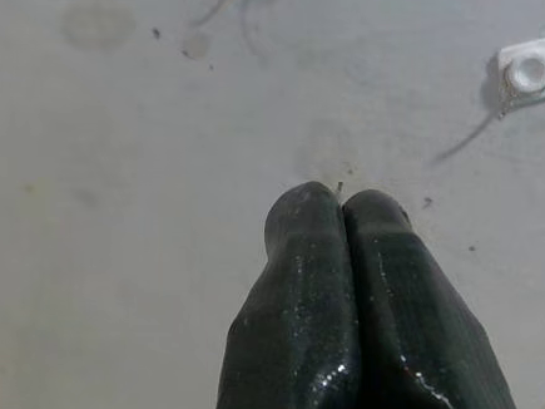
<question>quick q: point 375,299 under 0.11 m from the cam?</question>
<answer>yep</answer>
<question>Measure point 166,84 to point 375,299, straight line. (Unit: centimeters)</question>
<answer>approximately 44.4 cm</answer>
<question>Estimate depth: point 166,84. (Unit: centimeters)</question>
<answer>approximately 47.5 cm</answer>
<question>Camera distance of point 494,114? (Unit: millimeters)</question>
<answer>approximately 392 mm</answer>
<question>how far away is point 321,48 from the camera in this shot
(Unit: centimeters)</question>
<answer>approximately 42.5 cm</answer>
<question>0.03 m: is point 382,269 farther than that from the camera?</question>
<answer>yep</answer>
